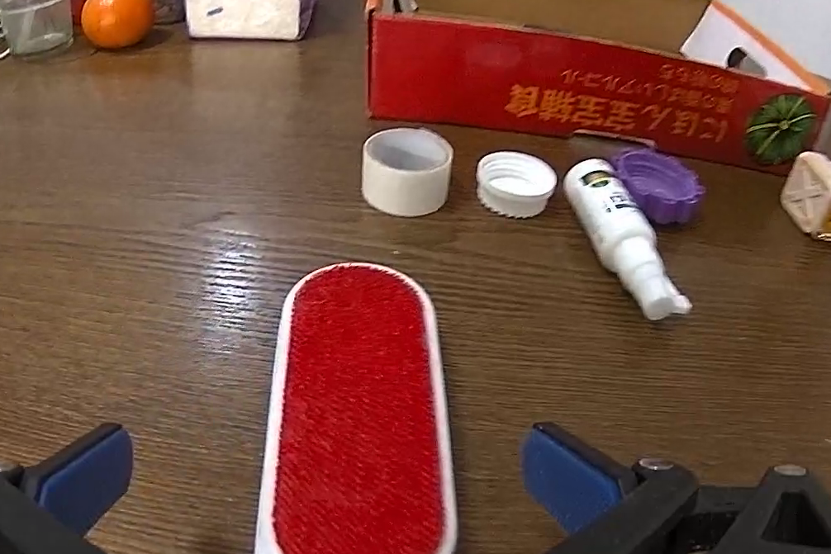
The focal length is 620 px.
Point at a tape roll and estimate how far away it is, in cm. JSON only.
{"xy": [406, 169], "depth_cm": 31.7}
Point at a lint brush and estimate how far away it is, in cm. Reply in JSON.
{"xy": [356, 435], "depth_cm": 17.4}
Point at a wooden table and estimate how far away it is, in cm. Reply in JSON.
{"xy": [83, 239], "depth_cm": 28.8}
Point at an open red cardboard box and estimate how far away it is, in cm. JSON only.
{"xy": [580, 89], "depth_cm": 34.1}
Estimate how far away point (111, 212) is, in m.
0.304
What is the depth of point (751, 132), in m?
0.335
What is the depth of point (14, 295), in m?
0.258
